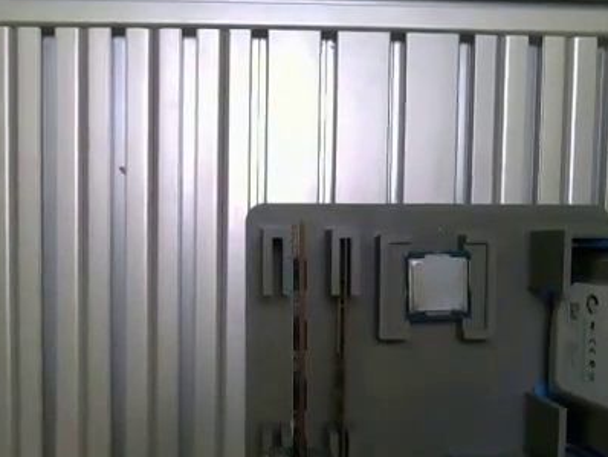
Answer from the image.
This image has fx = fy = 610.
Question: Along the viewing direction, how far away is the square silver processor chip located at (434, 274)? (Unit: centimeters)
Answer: 32.8

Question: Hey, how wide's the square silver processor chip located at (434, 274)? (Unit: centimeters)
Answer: 3.3

